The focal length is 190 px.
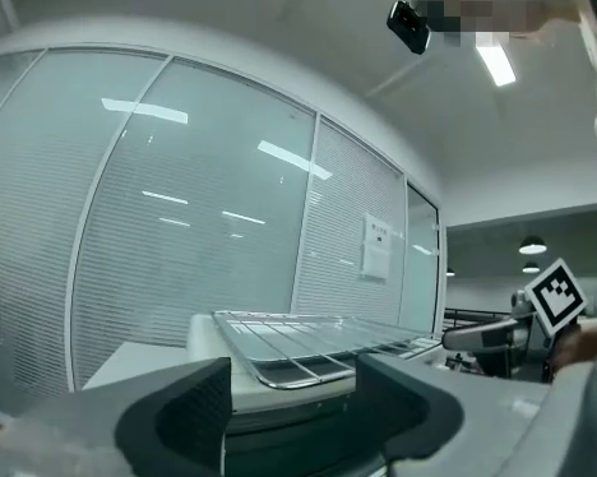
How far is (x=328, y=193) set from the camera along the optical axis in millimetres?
1250

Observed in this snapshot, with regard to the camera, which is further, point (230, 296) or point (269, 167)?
point (269, 167)

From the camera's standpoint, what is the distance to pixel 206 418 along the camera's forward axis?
0.053m

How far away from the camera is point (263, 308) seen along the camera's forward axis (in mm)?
915

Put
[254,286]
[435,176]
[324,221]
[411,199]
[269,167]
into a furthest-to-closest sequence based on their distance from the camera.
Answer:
[435,176] → [411,199] → [324,221] → [269,167] → [254,286]

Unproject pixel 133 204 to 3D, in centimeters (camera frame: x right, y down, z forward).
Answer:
(-73.6, -17.0, 69.7)

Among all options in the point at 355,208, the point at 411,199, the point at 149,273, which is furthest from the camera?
the point at 411,199

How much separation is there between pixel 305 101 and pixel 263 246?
112.2 cm

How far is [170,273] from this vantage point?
0.737m

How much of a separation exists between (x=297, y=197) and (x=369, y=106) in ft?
4.793

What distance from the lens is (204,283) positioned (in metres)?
0.803

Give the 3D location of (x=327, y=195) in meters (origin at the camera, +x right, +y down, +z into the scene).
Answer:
(0.187, -0.280, 1.240)

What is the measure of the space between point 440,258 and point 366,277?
143.0 centimetres

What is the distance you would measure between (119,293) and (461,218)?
313.5 cm

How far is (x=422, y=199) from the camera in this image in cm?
202.5

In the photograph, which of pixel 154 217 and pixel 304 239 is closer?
pixel 154 217

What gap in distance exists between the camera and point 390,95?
185.1 cm

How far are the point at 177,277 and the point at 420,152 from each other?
9.200 feet

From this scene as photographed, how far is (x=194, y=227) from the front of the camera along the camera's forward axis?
0.822m

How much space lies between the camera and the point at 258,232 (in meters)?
0.969

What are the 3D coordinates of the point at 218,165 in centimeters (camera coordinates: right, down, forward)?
(-40.5, -38.5, 92.2)

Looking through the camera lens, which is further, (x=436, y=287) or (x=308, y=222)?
(x=436, y=287)

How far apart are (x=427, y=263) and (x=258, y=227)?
190.7cm
